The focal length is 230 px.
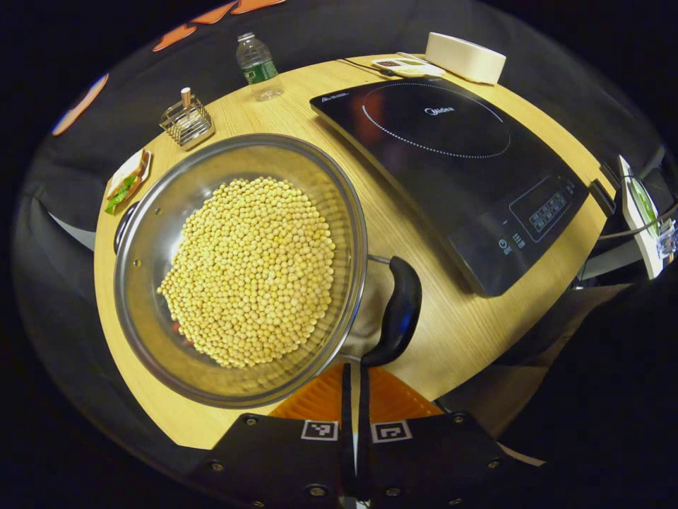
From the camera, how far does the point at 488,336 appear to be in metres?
0.16

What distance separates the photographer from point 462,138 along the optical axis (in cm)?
16.7

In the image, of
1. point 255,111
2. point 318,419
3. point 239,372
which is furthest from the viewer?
point 255,111

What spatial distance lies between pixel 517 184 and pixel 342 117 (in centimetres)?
18.6

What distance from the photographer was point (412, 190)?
157 millimetres

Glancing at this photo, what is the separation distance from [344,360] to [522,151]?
0.977ft

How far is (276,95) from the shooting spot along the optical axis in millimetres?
300

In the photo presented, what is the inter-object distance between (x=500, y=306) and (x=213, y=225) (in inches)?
11.45

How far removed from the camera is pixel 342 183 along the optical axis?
0.15m

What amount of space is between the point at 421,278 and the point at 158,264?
26.7cm

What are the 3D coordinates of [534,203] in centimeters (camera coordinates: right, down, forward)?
(17.6, -5.4, 13.9)

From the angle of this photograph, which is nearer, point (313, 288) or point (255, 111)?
point (313, 288)

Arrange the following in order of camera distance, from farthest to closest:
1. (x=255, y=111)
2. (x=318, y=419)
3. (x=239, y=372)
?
1. (x=255, y=111)
2. (x=239, y=372)
3. (x=318, y=419)

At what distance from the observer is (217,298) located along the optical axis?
0.18m

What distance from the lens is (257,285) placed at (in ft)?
0.60

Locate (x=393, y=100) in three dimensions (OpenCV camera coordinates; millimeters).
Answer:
(60, -203, 194)

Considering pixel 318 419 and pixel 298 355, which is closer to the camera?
pixel 318 419

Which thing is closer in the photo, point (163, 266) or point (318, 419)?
point (318, 419)

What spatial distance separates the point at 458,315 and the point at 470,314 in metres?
0.01

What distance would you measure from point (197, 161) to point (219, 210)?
6.5cm

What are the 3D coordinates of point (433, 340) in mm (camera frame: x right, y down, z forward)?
(79, 82, 163)

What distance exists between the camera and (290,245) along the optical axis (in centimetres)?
18.9

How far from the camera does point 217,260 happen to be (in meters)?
0.19
